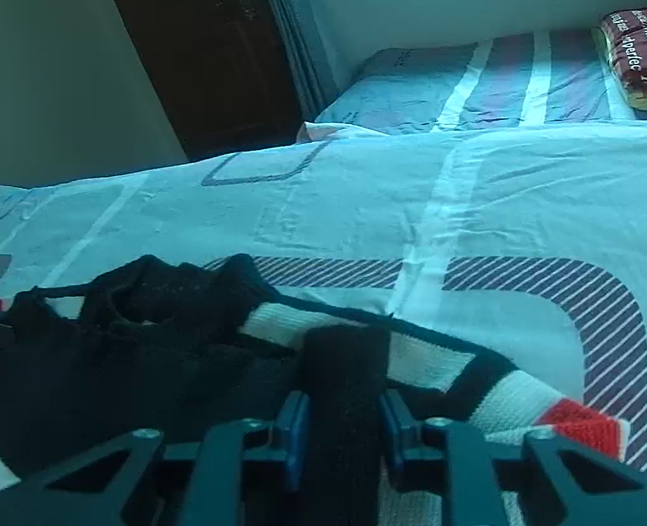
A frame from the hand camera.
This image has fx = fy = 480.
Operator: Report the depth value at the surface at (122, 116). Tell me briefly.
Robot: 217.8 centimetres or so.
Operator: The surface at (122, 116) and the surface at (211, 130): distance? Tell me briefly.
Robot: Estimated: 47.5 centimetres.
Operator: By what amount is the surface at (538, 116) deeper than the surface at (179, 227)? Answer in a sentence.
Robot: It's 55.8 centimetres deeper.
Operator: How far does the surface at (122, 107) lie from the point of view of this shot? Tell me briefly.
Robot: About 216.8 centimetres.
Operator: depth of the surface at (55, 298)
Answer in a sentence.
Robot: I'd estimate 33.1 centimetres.
